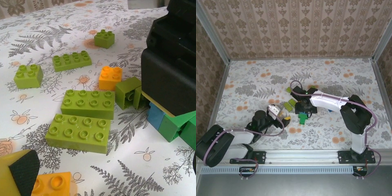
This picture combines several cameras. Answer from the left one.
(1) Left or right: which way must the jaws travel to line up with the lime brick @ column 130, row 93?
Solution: right
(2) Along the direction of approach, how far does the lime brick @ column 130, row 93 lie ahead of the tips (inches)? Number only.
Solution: 4.3
